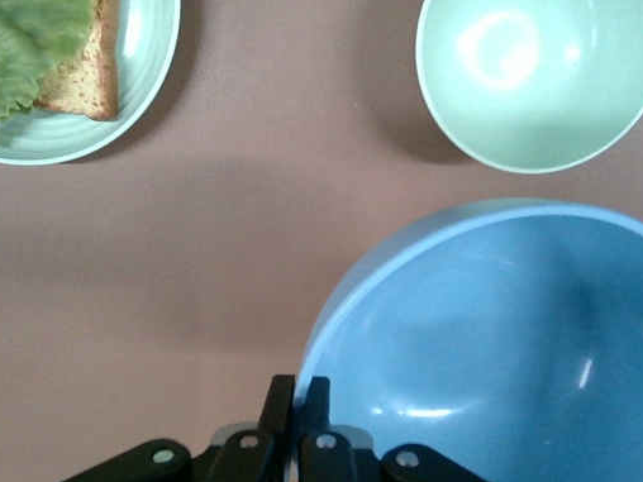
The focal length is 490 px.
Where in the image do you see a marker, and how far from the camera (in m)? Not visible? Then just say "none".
none
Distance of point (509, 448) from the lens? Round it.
0.19 m
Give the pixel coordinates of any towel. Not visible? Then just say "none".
none
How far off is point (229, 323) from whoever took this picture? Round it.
0.36 m
